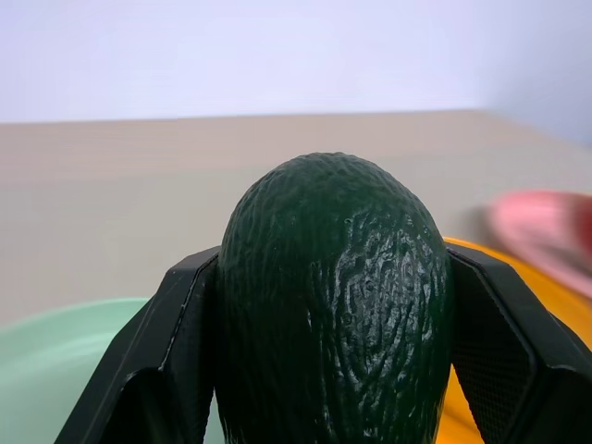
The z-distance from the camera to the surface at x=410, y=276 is 0.068 m.
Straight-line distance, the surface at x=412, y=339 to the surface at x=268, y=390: 0.027 m.
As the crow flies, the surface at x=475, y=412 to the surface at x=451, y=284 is 0.026 m.
